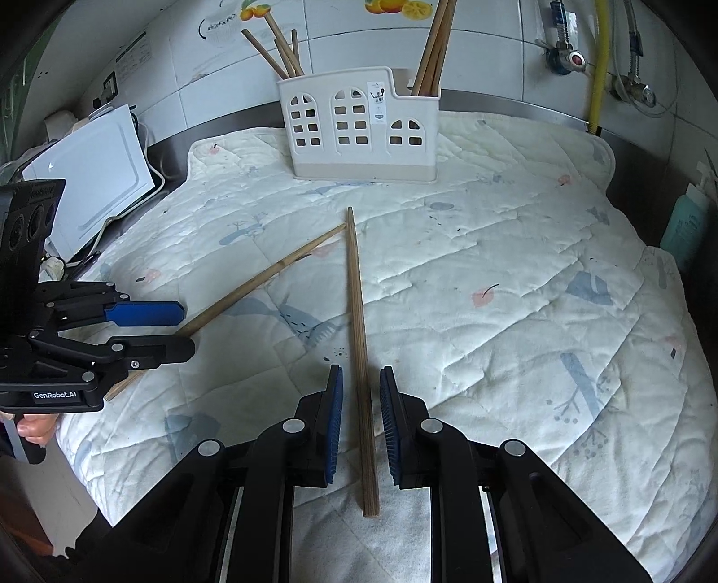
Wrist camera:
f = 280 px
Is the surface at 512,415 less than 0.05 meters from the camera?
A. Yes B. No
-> B.
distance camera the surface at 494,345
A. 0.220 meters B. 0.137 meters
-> B.
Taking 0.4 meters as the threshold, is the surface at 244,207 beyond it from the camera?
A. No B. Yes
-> A.
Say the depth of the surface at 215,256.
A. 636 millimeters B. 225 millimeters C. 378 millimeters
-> B.
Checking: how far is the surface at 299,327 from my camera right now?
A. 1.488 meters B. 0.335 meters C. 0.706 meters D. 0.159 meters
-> D.
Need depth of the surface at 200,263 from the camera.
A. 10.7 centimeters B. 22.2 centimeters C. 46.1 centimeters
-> B.
